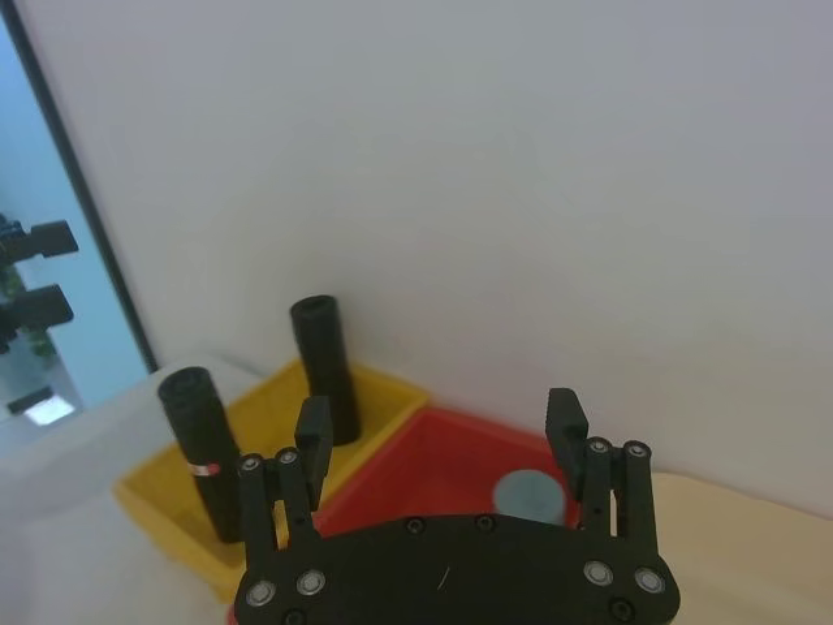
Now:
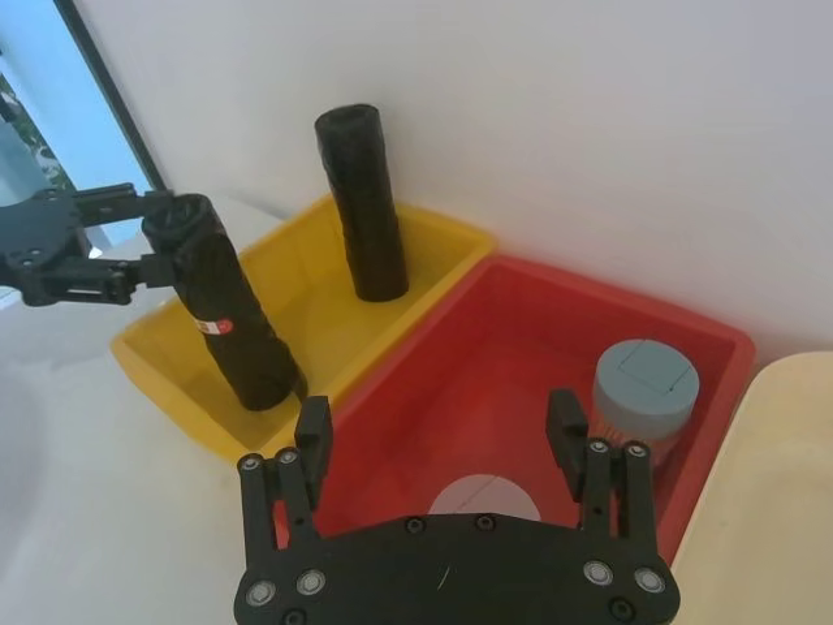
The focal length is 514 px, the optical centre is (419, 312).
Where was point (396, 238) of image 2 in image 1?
[350, 394]
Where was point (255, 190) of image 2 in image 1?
[233, 351]
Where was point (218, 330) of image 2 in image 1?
[207, 472]
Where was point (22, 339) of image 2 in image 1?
[15, 487]
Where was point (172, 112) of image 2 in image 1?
[166, 286]
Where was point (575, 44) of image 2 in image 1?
[469, 267]
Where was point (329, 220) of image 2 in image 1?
[297, 380]
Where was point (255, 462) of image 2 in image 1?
on the gripper
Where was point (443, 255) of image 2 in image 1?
[388, 407]
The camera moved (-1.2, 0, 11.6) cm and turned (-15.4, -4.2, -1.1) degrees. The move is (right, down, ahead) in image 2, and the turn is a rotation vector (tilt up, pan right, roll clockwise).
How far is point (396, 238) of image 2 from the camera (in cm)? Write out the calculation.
Same point in image 1: (350, 394)
Lens distortion: small
Without the rotation = (350, 394) rotated by (15.4, 4.2, 1.1) degrees = (388, 254)
Shift in y = 254 − 238 = 16 px
Pixels from centre = 254 − 312 = -58 px
Depth = (focal length × move down − pixels from centre × move ahead) ÷ shift = (514 × 0 − (-58) × 11.6) ÷ 16 = (0 − (-672.8)) ÷ 16 = 672.8 ÷ 16 = 42.0 cm
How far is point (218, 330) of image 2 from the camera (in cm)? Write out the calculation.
Same point in image 1: (207, 472)
Lens distortion: small
Without the rotation = (207, 472) rotated by (15.4, 4.2, 1.1) degrees = (257, 323)
Shift in x = 257 − 218 = 39 px
Pixels from centre = 257 − 419 = -162 px
Depth = (focal length × move right − pixels from centre × move ahead) ÷ shift = (514 × (-1.2) − (-162) × 11.6) ÷ 39 = (-616.8 − (-1879.2)) ÷ 39 = 1262.4 ÷ 39 = 32.4 cm
